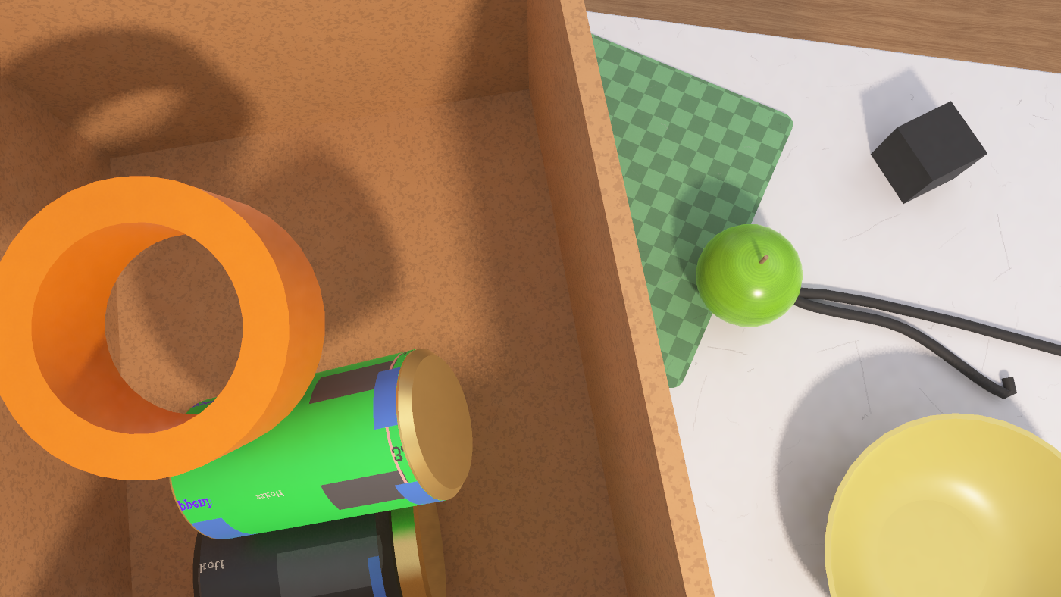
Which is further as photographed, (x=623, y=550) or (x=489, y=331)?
(x=489, y=331)

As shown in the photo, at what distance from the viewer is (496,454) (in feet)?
1.538

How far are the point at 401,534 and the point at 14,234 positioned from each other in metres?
0.251

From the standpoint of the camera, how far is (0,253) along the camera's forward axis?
38.6 cm

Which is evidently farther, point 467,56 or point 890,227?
point 890,227

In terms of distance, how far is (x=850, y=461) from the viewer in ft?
1.545

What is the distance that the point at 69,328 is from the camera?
30.2 centimetres

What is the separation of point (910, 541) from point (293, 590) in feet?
1.133

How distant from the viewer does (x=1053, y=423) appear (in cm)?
47.5

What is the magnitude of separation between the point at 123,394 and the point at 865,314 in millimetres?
412

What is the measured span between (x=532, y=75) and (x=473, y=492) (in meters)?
0.256

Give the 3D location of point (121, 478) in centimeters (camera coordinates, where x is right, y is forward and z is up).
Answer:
(-14.6, 27.9, -6.4)

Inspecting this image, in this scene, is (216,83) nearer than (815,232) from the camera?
Yes

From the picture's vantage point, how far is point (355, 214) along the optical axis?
19.93 inches

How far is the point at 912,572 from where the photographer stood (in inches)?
17.77

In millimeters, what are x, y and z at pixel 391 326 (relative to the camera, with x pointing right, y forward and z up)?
(-87, 488, -17)

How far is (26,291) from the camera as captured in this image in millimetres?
279
